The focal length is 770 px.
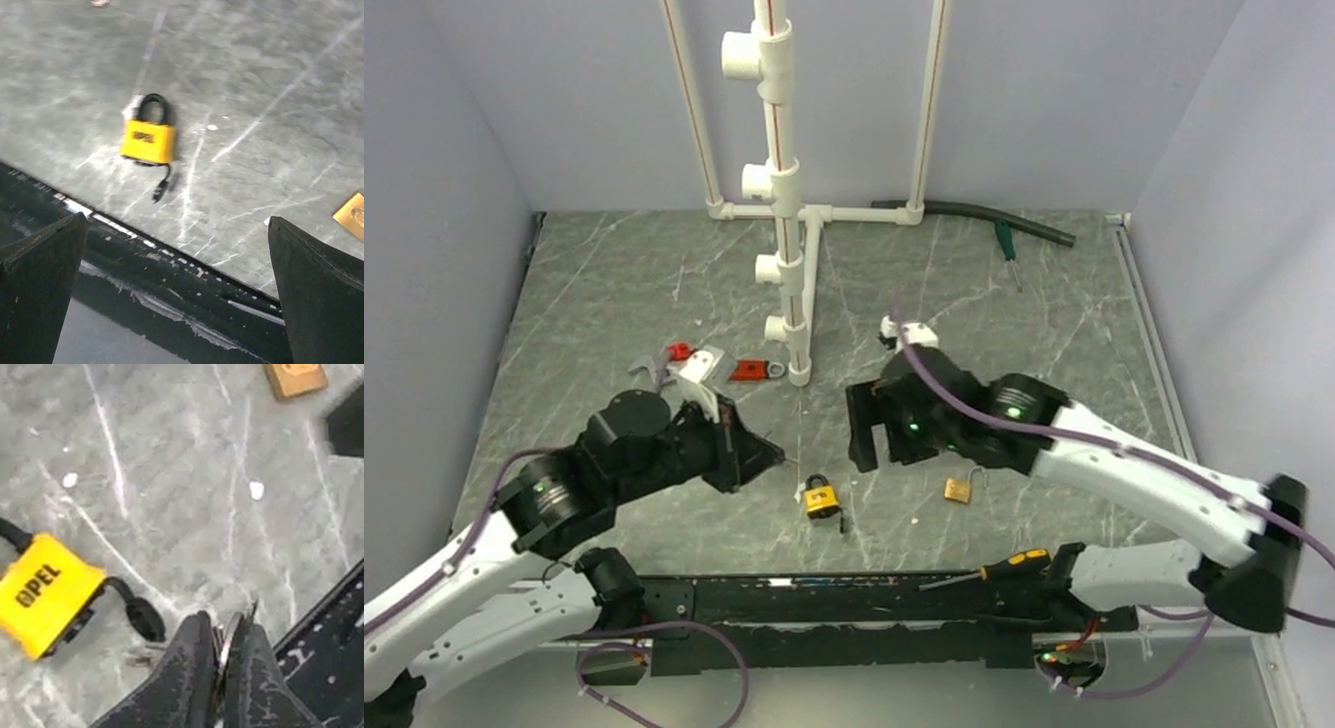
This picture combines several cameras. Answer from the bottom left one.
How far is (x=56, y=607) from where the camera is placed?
0.338 metres

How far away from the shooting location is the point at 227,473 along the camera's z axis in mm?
424

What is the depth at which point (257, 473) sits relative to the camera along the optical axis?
43.3 centimetres

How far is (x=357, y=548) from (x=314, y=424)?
3.12 inches

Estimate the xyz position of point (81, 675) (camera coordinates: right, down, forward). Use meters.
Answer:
(-0.046, 0.060, 0.367)

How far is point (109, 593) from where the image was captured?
381mm

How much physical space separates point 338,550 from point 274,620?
0.063 m

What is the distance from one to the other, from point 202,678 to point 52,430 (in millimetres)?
291

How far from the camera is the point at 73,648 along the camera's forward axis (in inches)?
14.51

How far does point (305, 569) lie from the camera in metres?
0.436

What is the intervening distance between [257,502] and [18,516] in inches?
5.24

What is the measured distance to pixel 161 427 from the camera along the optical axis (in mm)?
411

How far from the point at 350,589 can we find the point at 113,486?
0.504ft

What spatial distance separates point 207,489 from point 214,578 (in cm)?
4.9

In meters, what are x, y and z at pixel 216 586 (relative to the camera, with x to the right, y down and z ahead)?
(0.019, 0.021, 0.408)

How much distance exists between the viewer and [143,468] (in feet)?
1.318

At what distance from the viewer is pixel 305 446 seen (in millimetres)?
452

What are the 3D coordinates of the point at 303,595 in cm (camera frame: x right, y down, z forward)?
(7.0, 2.8, 43.1)
